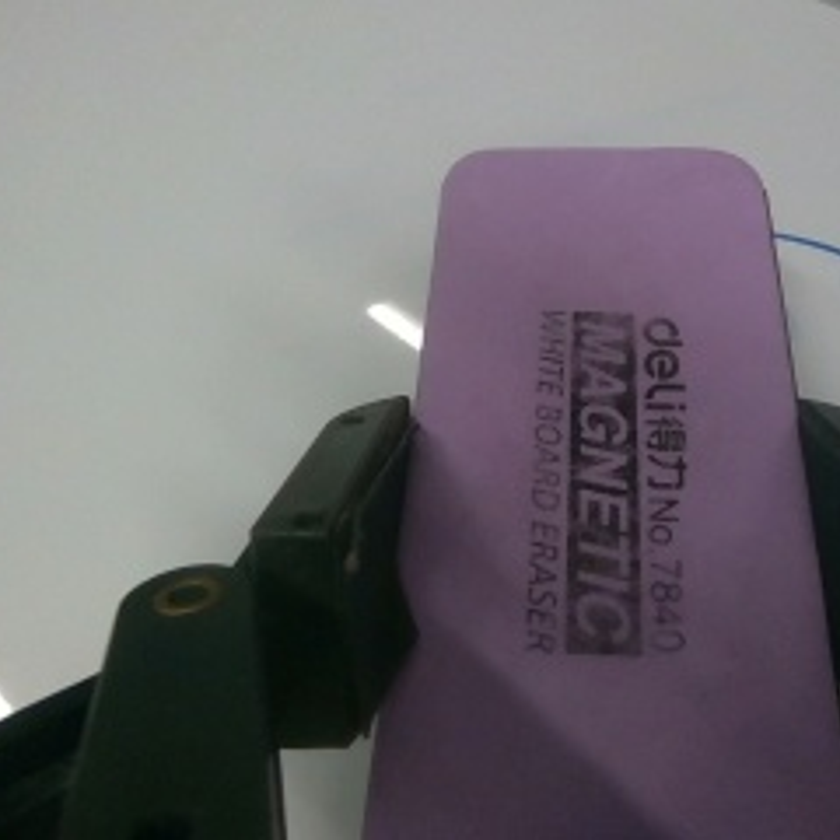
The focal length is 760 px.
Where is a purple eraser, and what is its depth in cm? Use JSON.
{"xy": [610, 708], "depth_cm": 7.4}
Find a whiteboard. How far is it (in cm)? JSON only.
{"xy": [110, 190], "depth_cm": 16.1}
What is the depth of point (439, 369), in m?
0.091
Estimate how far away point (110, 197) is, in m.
0.160
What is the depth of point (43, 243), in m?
0.155
